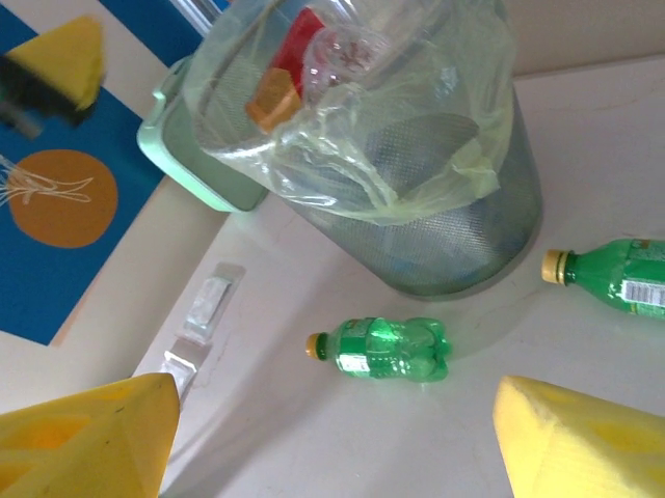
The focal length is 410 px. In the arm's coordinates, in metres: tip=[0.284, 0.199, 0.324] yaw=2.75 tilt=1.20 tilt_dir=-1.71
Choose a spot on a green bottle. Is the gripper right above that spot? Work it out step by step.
Green bottle: pixel (377, 348)
Where the gripper would land: below the picture
Offset right in the picture ≈ -0.118 m
Offset up in the picture ≈ 0.139 m
Picture right, in the arm's axes = (cos(yaw), sin(yaw)) = (cos(2.75), sin(2.75)) = (-0.924, 0.382)
Picture up, in the arm's axes = (-sin(yaw), cos(yaw)) = (-0.382, -0.924)
Move = offset right × picture right + offset up × picture up = -0.118 × (-0.924, 0.382) + 0.139 × (-0.382, -0.924) = (0.056, -0.174) m
Target = tip + move = (0.284, 0.199) + (0.056, -0.174) = (0.340, 0.025) m
Distance to move = √(0.056² + (-0.174)²) = 0.183 m
Lined up (within 0.02 m)? 0.183 ≥ 0.02, so no
